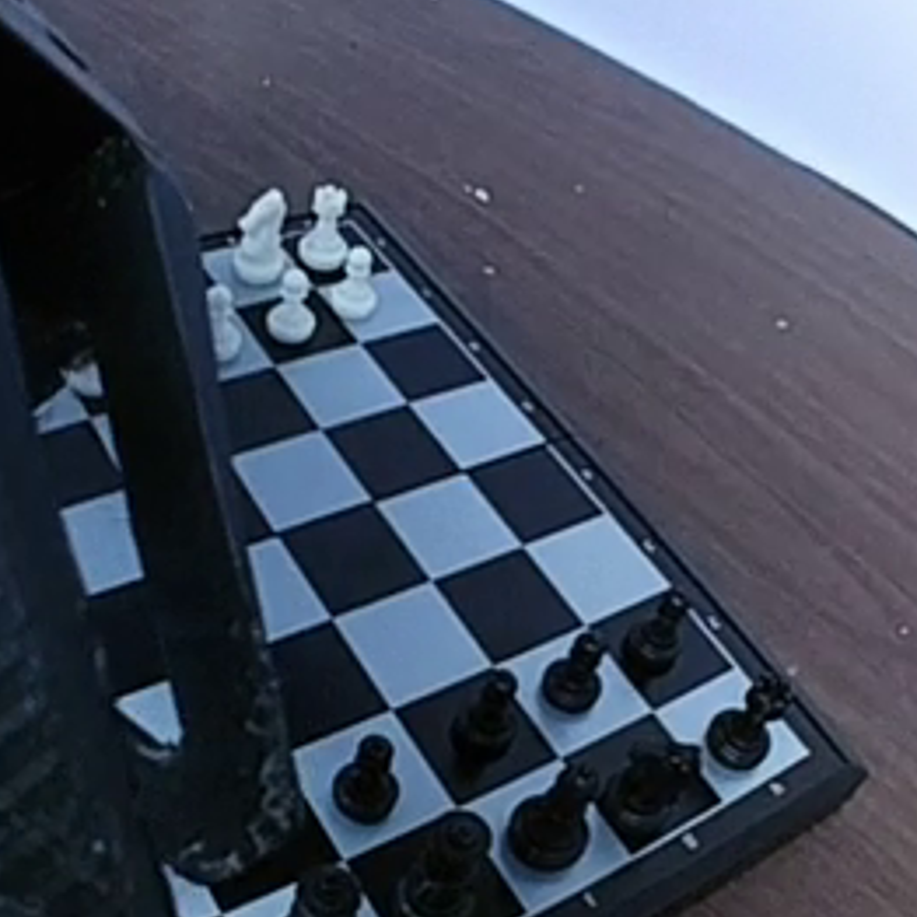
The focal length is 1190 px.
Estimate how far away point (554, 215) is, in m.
0.49
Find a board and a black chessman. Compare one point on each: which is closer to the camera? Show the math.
Board: pixel (435, 533), depth: about 33.9 cm
Black chessman: pixel (551, 831), depth: about 26.8 cm
Comparison: 26.8 < 33.9
Answer: black chessman
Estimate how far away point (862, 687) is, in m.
0.34
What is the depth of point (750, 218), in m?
0.52
